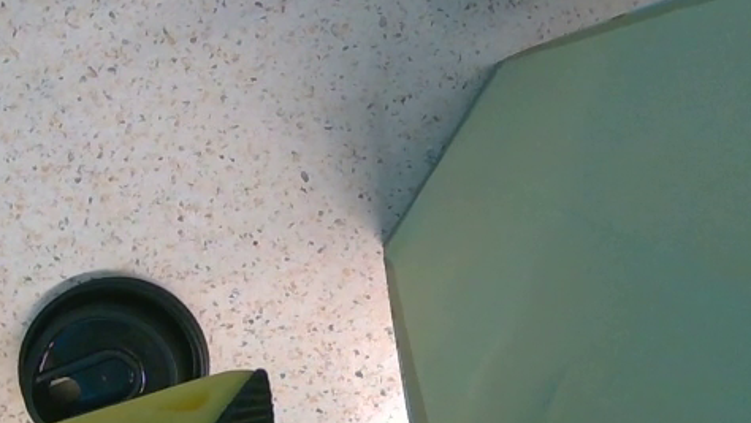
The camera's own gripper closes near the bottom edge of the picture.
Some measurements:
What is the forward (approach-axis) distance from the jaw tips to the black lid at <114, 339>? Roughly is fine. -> approx. 6 inches
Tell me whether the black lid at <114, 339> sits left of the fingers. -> yep
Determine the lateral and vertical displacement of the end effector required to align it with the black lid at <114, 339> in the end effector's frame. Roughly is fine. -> 6 inches left and 5 inches down
